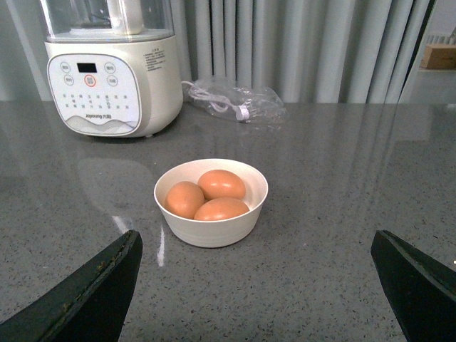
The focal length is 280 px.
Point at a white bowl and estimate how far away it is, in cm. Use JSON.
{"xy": [211, 234], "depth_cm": 26.0}
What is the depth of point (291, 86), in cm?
70.9
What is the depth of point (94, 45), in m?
0.412
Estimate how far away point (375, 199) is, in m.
0.350
